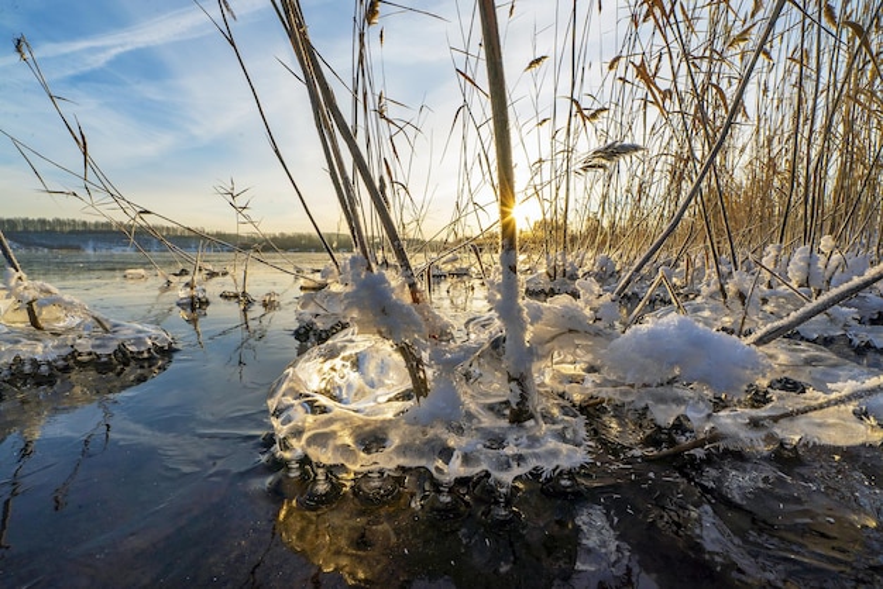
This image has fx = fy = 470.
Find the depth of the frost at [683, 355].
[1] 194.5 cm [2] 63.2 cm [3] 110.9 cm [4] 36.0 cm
4
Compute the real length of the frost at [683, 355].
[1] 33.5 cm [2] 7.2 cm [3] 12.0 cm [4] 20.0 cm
3
